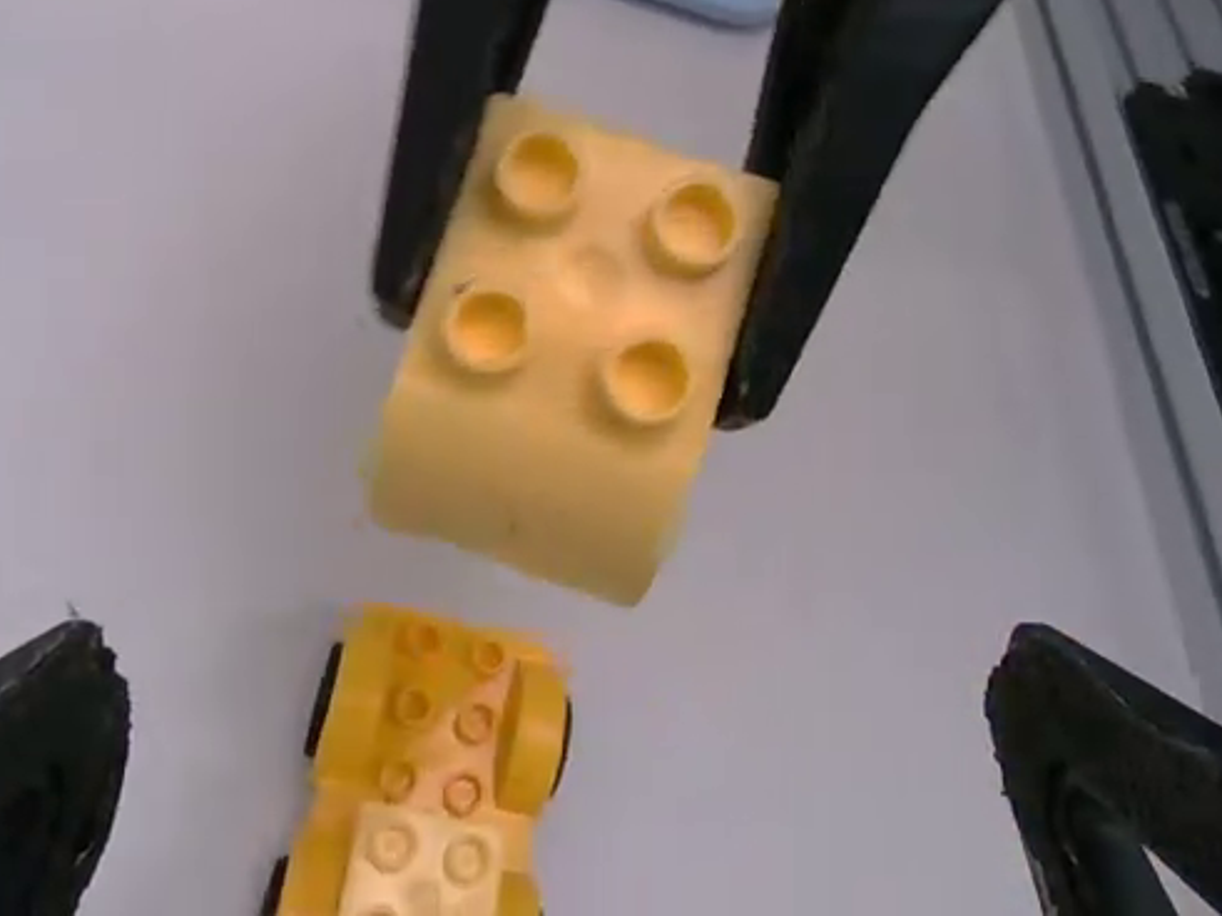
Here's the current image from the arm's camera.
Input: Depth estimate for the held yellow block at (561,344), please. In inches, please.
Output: ~3.7 inches
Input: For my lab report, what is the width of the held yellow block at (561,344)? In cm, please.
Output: ~3.0 centimeters
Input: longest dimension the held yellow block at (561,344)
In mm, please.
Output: ~46 millimeters
